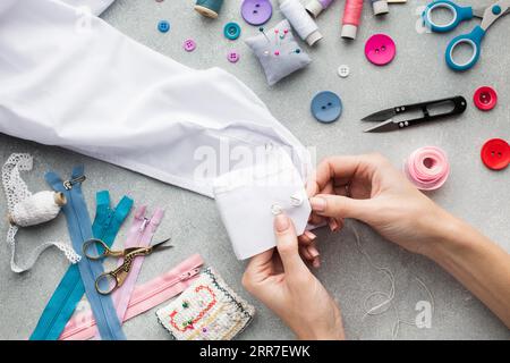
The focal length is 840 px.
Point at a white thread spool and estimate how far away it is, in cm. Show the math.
Pixel: (37, 209)
Opposite edges: (9, 220), (65, 196)
Span in pixels = √((65 − 9)² + (220 − 196)²) = 61 px
Real span ≈ 6.2 cm
Distance = focal length × real span / span in pixels = 840 × 6.2 / 61 = 85.4 cm
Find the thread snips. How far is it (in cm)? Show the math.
Pixel: (417, 107)
Opposite edges: (362, 120), (466, 102)
Span in pixels = √((466 − 362)² + (120 − 102)²) = 106 px
Real span ≈ 11.0 cm
Distance = focal length × real span / span in pixels = 840 × 11.0 / 106 = 87.2 cm
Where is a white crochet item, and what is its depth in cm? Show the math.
Pixel: (206, 311)
Opposite edges: (158, 318), (254, 307)
Span in pixels = √((254 − 158)² + (318 − 307)²) = 97 px
Real span ≈ 9.8 cm
Distance = focal length × real span / span in pixels = 840 × 9.8 / 97 = 84.9 cm
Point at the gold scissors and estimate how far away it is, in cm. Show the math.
Pixel: (121, 270)
Opposite edges: (95, 280), (172, 246)
Span in pixels = √((172 − 95)² + (280 − 246)²) = 84 px
Real span ≈ 8.7 cm
Distance = focal length × real span / span in pixels = 840 × 8.7 / 84 = 87.0 cm
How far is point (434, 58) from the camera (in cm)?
88.6
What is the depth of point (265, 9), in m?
0.893
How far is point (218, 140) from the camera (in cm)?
87.0
